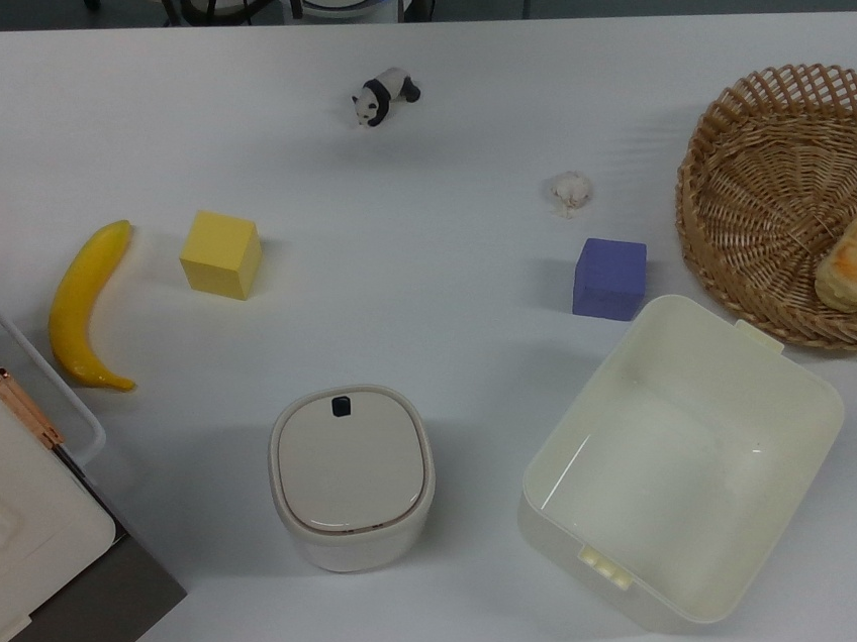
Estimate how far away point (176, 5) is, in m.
0.675
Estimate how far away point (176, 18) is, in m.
0.678
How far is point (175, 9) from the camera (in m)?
0.670
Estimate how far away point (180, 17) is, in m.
0.683
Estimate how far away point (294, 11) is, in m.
0.679
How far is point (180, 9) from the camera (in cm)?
68.5
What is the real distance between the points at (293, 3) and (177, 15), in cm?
8.9
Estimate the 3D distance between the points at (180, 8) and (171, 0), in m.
0.026
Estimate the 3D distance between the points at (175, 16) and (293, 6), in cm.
9.0
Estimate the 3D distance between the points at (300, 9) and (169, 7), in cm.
9.7
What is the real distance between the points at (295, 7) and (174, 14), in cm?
9.1
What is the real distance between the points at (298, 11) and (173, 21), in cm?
9.5
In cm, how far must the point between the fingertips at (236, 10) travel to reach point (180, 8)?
4.2
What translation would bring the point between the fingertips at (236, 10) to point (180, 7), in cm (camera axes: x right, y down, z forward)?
-4.2, -0.1, -0.4
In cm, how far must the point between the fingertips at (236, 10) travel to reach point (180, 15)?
4.3
